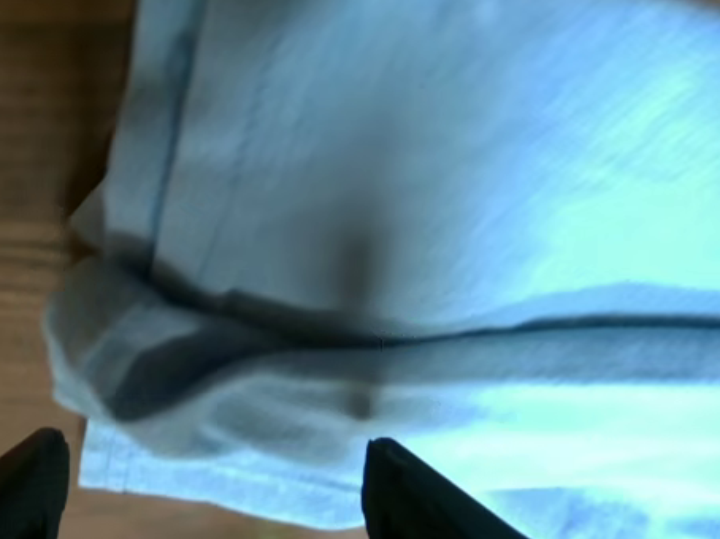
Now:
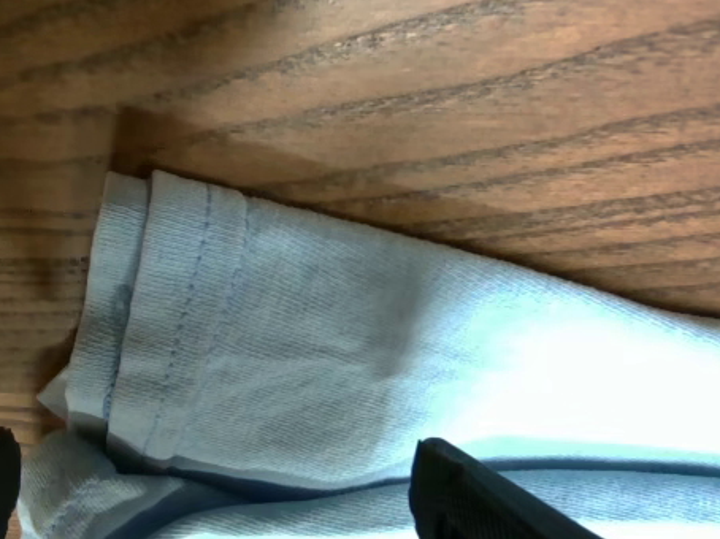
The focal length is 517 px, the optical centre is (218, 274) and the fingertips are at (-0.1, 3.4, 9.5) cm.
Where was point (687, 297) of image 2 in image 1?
out of view
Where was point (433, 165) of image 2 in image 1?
out of view
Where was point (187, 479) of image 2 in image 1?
[243, 320]
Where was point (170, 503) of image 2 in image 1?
[224, 344]
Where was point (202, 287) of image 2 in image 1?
[291, 30]
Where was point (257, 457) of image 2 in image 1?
[332, 293]
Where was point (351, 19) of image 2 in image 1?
out of view
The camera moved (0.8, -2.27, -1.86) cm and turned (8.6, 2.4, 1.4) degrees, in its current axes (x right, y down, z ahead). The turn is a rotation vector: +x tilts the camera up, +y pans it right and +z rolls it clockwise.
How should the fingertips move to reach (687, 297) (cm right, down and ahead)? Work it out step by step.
Match in image 1: out of view, so can't triangulate
Depth by eye ≈ 10.7 cm
Right of the camera = (x - centre x) × depth / focal length = (687 - 218) × 10.7 / 517 = 9.7 cm
Down from the camera = (y - centre y) × depth / focal length = (297 - 274) × 10.7 / 517 = 0.5 cm
From the fingertips = (right, down, depth) - fingertips = (9.7, 0.5, 10.7) - (-0.1, 3.4, 9.5) = (9.8, -2.9, 1.2) cm
If I closed now, would that point be between the fingertips? no
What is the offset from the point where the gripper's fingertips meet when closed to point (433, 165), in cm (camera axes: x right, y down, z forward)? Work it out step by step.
Match in image 1: out of view, so can't triangulate
Depth by eye ≈ 9.0 cm
Right of the camera = (x - centre x) × depth / focal length = (433 - 218) × 9.0 / 517 = 3.7 cm
Down from the camera = (y - centre y) × depth / focal length = (165 - 274) × 9.0 / 517 = -1.9 cm
From the fingertips = (right, down, depth) - fingertips = (3.7, -1.9, 9.0) - (-0.1, 3.4, 9.5) = (3.8, -5.3, -0.5) cm
If I closed now, would that point be between the fingertips? no
